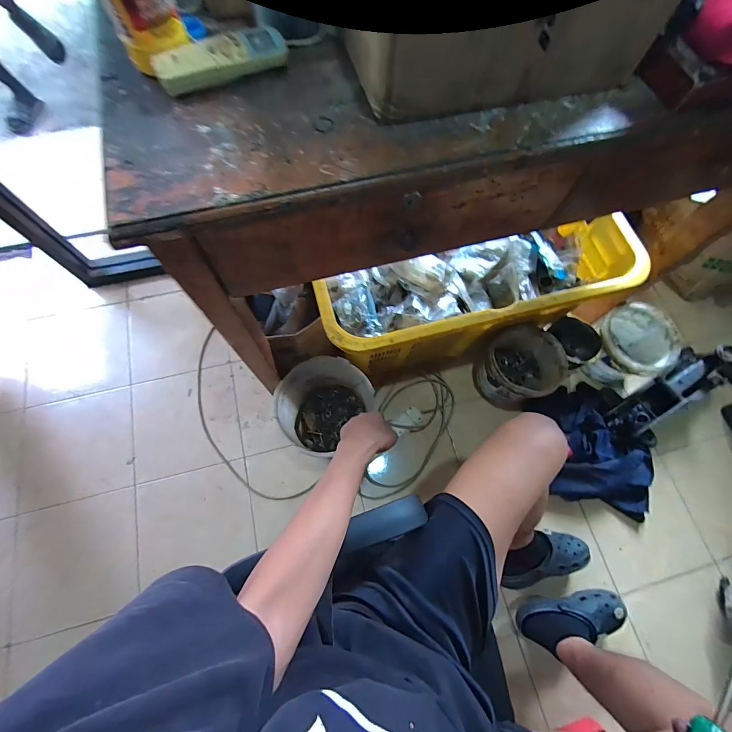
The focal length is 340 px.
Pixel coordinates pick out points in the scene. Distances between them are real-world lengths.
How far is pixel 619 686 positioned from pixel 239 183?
902mm

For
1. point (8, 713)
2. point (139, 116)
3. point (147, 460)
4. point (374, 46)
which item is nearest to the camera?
point (8, 713)

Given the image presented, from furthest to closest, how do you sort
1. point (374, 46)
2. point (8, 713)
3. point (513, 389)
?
point (513, 389), point (374, 46), point (8, 713)

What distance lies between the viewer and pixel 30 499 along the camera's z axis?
37.66 inches

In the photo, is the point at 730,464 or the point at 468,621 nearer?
the point at 468,621

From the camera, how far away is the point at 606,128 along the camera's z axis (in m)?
0.382

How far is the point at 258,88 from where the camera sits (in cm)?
38.0

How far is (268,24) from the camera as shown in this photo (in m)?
0.383

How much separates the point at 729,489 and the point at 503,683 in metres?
1.043

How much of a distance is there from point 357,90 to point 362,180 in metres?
0.132

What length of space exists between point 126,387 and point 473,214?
3.730ft

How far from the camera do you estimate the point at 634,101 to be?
0.398 meters

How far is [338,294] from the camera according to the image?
92.5cm

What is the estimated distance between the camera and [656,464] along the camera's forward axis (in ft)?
3.406

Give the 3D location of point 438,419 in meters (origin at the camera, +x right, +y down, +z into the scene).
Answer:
(0.225, 0.164, 1.064)

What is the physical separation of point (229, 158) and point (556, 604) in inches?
43.58

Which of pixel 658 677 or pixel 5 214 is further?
pixel 5 214

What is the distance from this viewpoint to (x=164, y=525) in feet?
3.077

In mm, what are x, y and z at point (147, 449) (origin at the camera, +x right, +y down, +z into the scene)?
(-655, 249, 1031)

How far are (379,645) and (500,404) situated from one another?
779mm

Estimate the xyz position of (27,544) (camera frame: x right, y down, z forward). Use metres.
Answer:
(-0.924, 0.487, 0.940)

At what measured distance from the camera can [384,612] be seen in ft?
1.470

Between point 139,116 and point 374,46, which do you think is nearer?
point 374,46
